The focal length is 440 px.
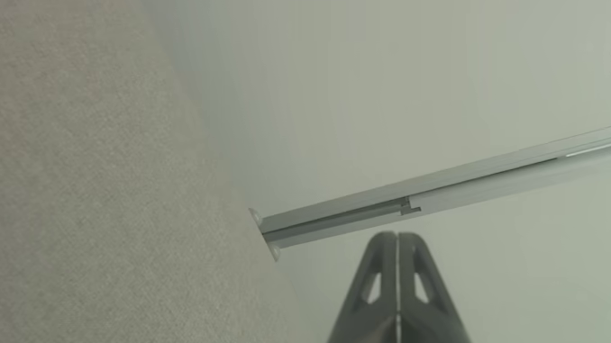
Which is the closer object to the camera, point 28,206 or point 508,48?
point 28,206

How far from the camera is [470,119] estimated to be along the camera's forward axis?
0.63 metres

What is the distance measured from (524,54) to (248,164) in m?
0.44

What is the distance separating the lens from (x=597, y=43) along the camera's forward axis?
22.03 inches

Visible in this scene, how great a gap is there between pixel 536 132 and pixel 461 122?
0.386ft

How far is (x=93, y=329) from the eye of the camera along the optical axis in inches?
8.64

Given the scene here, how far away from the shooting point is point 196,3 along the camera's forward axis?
62.9cm

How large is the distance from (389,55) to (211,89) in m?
0.26

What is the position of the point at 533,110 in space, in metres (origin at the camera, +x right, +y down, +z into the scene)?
(0.335, -0.094, 0.610)

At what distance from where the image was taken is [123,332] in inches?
9.23

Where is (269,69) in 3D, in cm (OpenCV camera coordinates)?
(-4.5, -13.9, 65.0)

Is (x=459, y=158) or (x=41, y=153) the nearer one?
(x=41, y=153)

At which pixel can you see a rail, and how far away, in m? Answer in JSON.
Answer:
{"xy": [593, 148], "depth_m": 0.612}

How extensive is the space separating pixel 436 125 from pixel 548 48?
0.622ft

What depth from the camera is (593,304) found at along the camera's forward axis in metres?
0.72

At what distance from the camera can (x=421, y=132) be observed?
25.65 inches

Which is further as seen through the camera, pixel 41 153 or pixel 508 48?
pixel 508 48

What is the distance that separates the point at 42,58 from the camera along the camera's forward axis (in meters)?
0.25
